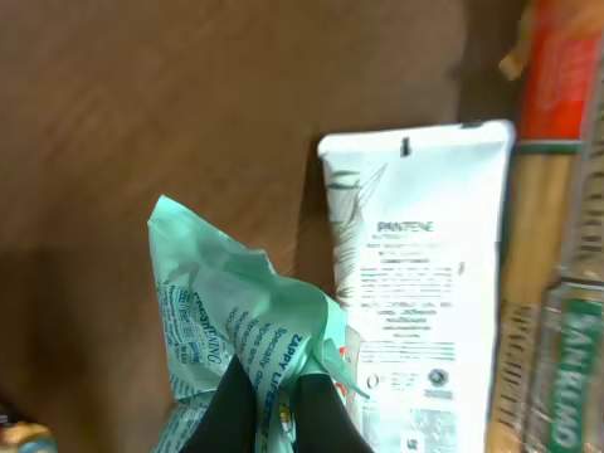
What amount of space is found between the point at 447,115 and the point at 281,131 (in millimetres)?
76

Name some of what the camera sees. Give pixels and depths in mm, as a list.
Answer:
- crumpled pale green printed packet (235,320): 88 mm
- white Pantene tube (418,277): 170 mm

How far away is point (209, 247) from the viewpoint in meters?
0.109

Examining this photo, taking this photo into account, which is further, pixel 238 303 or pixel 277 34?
pixel 277 34

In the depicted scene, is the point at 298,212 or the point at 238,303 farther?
the point at 298,212

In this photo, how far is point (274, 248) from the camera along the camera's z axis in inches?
7.86

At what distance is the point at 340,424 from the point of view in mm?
65

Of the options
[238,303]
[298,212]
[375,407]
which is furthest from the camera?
[298,212]

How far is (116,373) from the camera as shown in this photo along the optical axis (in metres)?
0.211

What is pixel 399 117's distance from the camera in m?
0.190

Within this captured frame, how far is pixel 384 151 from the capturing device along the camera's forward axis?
6.88 inches

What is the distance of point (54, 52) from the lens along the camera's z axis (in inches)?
7.47

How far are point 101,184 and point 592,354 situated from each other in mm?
227

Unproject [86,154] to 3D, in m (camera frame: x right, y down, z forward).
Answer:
(-0.107, -0.036, 0.196)

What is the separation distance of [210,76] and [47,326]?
0.155m

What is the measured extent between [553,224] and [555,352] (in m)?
0.052

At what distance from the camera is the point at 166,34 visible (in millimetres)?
188

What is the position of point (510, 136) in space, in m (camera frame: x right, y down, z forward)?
(0.083, -0.036, 0.167)
